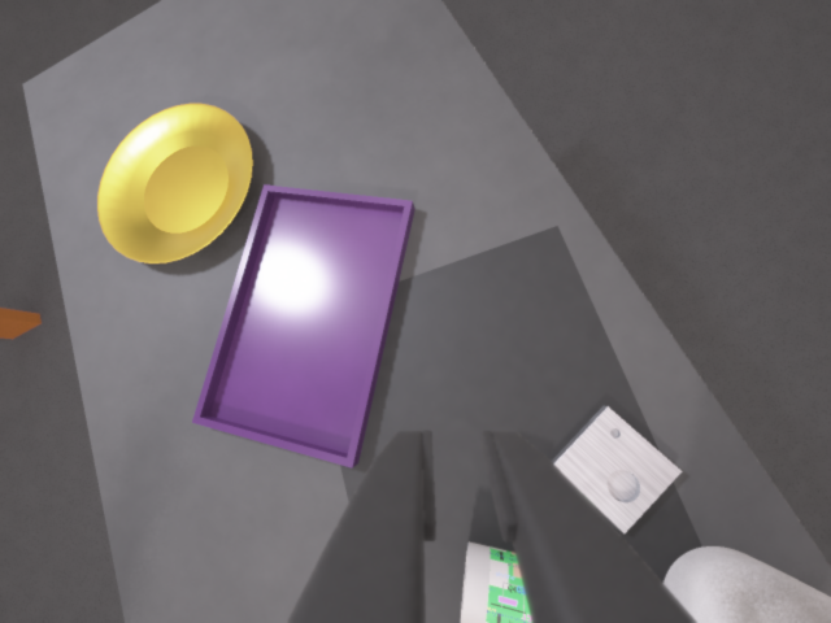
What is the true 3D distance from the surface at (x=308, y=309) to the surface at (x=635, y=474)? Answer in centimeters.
30 cm

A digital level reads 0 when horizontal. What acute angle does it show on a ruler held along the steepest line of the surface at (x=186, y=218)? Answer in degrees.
0°

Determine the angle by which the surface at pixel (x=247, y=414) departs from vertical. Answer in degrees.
90°

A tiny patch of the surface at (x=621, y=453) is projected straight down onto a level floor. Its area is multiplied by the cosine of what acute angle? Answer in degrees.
0°

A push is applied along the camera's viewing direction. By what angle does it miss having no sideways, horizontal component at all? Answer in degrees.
15°

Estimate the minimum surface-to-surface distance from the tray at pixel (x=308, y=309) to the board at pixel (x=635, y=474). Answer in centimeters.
15 cm

